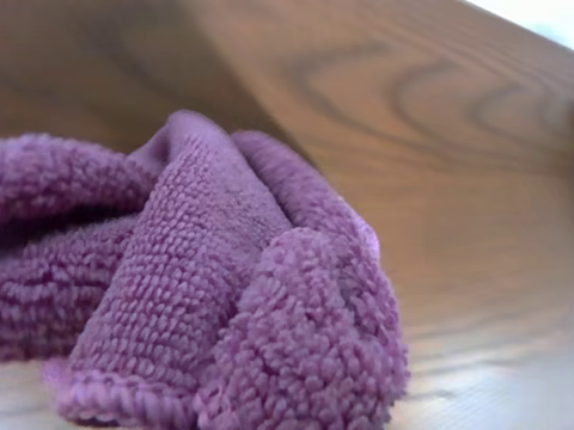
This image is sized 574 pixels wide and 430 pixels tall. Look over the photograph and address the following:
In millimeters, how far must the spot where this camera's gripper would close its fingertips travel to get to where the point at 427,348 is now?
247

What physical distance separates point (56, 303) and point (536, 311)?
17.76 inches

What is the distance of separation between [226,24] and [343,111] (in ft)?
0.310

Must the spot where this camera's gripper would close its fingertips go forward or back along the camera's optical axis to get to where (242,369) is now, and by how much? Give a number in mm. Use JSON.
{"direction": "back", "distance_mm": 25}

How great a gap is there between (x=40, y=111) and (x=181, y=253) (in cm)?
13.1

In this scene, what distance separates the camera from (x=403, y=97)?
30.1cm

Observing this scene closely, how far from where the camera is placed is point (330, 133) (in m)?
0.259

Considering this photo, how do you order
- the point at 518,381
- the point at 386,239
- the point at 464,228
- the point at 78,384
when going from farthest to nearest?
the point at 518,381 → the point at 464,228 → the point at 386,239 → the point at 78,384

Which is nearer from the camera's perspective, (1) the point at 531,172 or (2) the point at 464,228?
(2) the point at 464,228

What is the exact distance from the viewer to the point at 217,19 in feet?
0.715

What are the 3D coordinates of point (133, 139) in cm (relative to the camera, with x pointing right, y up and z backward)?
(-7.5, 3.7, -19.1)

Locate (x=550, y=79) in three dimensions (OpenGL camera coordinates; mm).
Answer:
(309, 159, -446)

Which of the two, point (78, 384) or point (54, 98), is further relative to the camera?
point (54, 98)

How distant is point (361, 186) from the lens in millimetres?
272

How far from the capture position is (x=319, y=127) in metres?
0.254

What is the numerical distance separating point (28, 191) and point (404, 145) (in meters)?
0.261

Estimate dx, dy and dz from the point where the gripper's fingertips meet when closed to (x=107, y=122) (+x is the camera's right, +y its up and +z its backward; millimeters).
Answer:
(-86, 78, -89)

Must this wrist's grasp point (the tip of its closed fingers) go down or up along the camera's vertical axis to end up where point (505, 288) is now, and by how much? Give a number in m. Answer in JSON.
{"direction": "down", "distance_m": 0.037}

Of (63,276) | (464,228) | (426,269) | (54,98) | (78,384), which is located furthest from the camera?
(464,228)

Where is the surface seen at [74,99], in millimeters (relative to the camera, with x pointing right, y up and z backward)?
(-97, 53, -177)

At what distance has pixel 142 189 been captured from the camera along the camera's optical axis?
0.113 metres

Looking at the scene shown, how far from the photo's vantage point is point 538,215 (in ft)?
1.362

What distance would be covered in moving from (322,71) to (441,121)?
13.0cm

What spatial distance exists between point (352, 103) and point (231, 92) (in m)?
0.093

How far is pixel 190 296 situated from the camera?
0.080 metres

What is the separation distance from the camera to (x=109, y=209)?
0.109 metres
